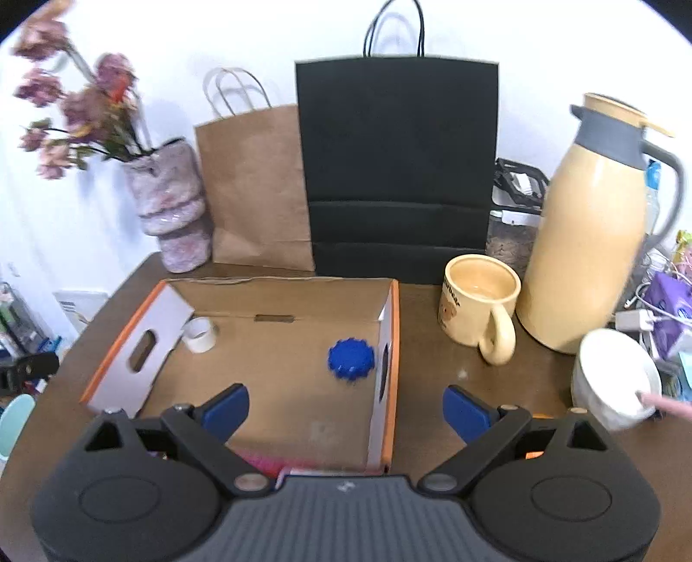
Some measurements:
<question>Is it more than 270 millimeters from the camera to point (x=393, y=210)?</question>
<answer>yes</answer>
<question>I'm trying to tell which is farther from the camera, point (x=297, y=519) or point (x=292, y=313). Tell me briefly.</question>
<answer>Between point (x=297, y=519) and point (x=292, y=313), the greater distance from the camera belongs to point (x=292, y=313).</answer>
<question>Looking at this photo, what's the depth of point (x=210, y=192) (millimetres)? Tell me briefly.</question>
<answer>The depth of point (x=210, y=192) is 506 millimeters.</answer>
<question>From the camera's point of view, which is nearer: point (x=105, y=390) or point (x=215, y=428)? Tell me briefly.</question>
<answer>Of point (x=105, y=390) and point (x=215, y=428), the one in front from the camera's view is point (x=215, y=428).</answer>
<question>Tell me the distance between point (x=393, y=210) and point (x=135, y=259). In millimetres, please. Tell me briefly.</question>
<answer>Going straight from point (x=393, y=210) to point (x=135, y=259) covers 691 millimeters.</answer>
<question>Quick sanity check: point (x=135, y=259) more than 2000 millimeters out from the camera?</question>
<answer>no</answer>
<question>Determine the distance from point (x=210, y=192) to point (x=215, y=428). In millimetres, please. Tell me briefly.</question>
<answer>The 3D distance between point (x=210, y=192) and point (x=215, y=428) comes to 518 millimeters.</answer>
